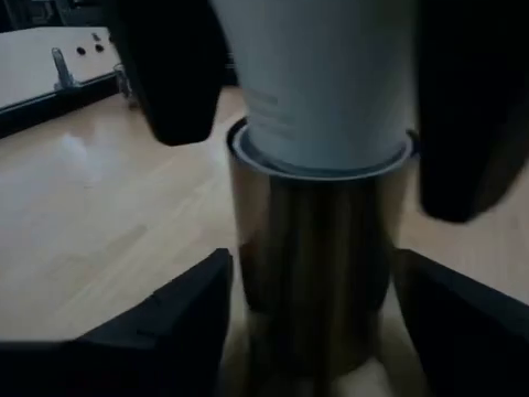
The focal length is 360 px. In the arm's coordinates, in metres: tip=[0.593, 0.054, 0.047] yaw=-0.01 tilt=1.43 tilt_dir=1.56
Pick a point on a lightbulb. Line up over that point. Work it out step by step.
Lightbulb: at (322, 77)
Going straight down, the gripper lands at: (309, 355)
Gap right in the image ≈ -0.002 m
Gap up in the image ≈ -0.018 m (as if seen from straight overhead; perspective puts the point's pixel above the landing spot)
Image right, in the arm's axes = (cos(yaw), sin(yaw)) = (cos(-0.01), sin(-0.01)) = (1.000, -0.010)
Image up, in the arm's axes = (-sin(yaw), cos(yaw)) = (0.010, 1.000)
Move = gap right * image right + gap up * image up = -0.002 * (1.000, -0.010) + (-0.018) * (0.010, 1.000) = (-0.002, -0.018) m
Goal = tip + move = (0.593, 0.054) + (-0.002, -0.018) = (0.591, 0.036) m
Distance to move = sqrt((-0.002)^2 + (-0.018)^2) = 0.018 m
Already lined up (within 0.02 m)? 0.018 < 0.02, so yes
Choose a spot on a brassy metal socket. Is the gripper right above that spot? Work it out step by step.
Brassy metal socket: at (311, 254)
Going straight down, the gripper lands at: (309, 355)
Gap right in the image ≈ -0.003 m
Gap up in the image ≈ -0.017 m (as if seen from straight overhead; perspective puts the point's pixel above the landing spot)
Image right, in the arm's axes = (cos(yaw), sin(yaw)) = (cos(-0.01), sin(-0.01)) = (1.000, -0.010)
Image up, in the arm's axes = (-sin(yaw), cos(yaw)) = (0.010, 1.000)
Move = gap right * image right + gap up * image up = -0.003 * (1.000, -0.010) + (-0.017) * (0.010, 1.000) = (-0.003, -0.017) m
Goal = tip + move = (0.593, 0.054) + (-0.003, -0.017) = (0.590, 0.037) m
Distance to move = sqrt((-0.003)^2 + (-0.017)^2) = 0.017 m
Lined up (within 0.02 m)? 0.017 < 0.02, so yes
